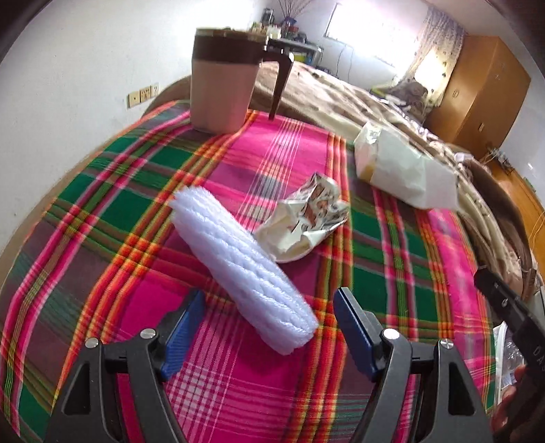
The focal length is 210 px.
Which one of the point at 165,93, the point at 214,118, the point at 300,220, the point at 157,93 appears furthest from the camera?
the point at 157,93

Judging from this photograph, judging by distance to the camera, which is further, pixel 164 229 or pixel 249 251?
pixel 164 229

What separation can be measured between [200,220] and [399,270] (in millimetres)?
177

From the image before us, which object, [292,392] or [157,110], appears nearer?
[292,392]

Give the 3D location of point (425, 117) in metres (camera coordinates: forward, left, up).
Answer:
(1.769, -1.759, 1.236)

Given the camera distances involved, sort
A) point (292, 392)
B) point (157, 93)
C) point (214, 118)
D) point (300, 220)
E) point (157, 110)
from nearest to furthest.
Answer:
point (292, 392) → point (300, 220) → point (214, 118) → point (157, 110) → point (157, 93)

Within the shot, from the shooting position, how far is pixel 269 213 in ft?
0.568

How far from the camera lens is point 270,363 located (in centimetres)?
10.2

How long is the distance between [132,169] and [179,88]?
41.8 centimetres

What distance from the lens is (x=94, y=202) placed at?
0.442ft

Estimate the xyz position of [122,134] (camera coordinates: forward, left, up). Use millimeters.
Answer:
(200, 186, 112)

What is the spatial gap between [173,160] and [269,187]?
3.91 inches

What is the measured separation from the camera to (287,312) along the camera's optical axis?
0.318ft

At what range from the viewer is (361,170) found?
0.240m

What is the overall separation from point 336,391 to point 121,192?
0.729 ft

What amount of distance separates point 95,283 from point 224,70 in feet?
0.743

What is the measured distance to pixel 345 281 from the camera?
5.93 inches

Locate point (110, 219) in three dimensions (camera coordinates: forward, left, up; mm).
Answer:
(132, 126, 4)

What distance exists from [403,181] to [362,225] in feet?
0.285

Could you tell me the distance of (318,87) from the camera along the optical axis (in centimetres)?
81.0

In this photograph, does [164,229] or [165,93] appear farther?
[165,93]

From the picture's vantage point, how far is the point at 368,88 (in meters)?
1.914

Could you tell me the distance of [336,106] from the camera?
0.626 m
